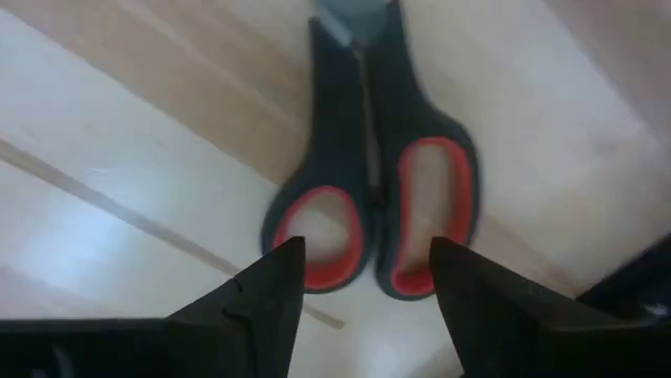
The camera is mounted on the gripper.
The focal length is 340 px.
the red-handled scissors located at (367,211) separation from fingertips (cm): 1.4
